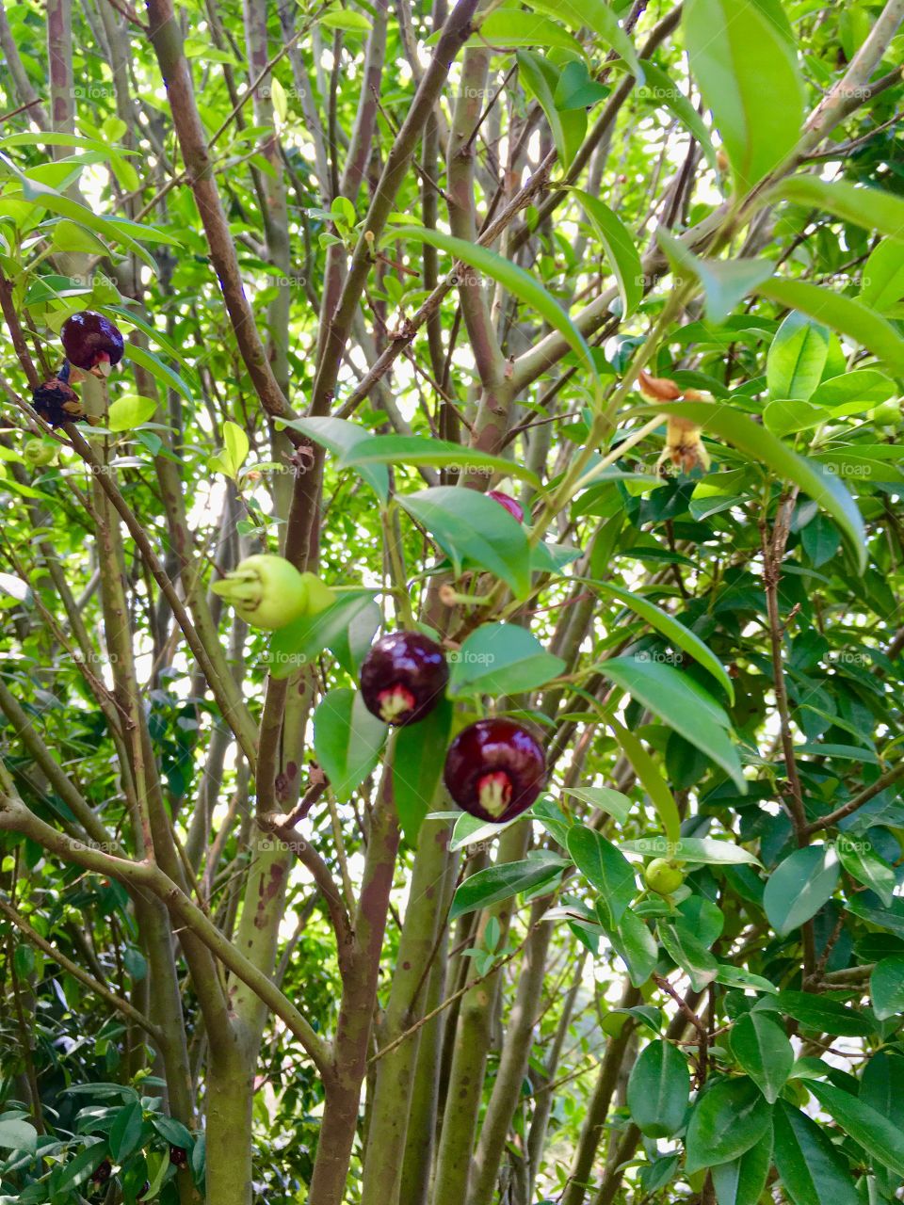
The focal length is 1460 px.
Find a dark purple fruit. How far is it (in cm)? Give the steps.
Location: (494, 769)
Endpoints: (485, 820), (505, 719)
Apparent size = √((505 - 485)² + (820 - 719)²) = 103 px
Physical size ≈ 2.3 cm
Depth = focal length · physical size / apparent size = 1460 · 2.3 / 103 = 32.6 cm
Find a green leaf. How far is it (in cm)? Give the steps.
Location: (776, 461)
Endpoints: (663, 401), (865, 537)
Apparent size = √((865 - 663)² + (537 - 401)²) = 244 px
Physical size ≈ 4.9 cm
Depth = focal length · physical size / apparent size = 1460 · 4.9 / 244 = 29.3 cm
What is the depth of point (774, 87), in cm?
31.5
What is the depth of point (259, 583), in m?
0.334
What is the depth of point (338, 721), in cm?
35.7
